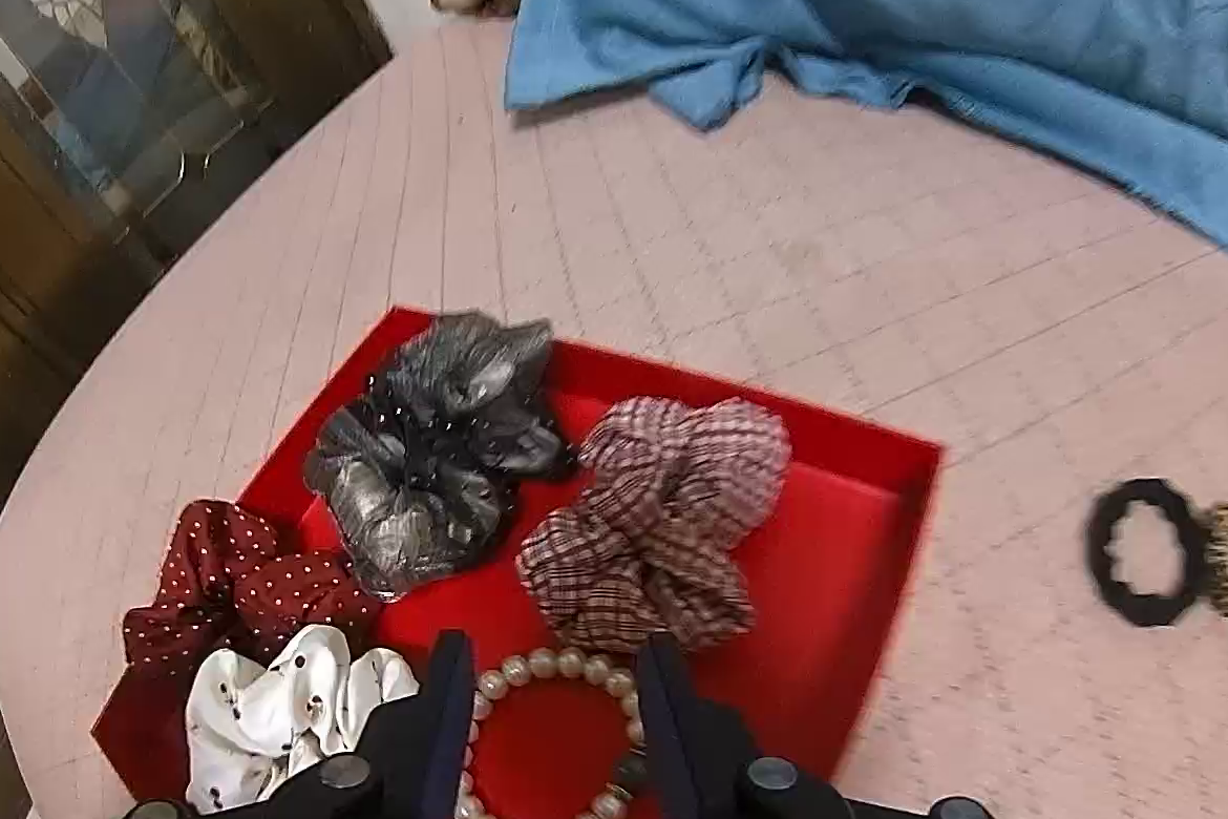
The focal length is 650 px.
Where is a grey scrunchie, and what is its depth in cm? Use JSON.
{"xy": [437, 448], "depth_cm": 21.9}
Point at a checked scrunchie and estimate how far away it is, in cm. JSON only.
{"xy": [656, 522], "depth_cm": 19.0}
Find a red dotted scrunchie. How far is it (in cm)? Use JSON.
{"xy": [238, 585], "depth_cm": 21.1}
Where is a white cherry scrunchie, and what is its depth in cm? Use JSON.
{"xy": [278, 713], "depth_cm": 16.8}
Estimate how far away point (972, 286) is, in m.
0.233
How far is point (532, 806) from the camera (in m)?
0.179
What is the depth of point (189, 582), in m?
0.212
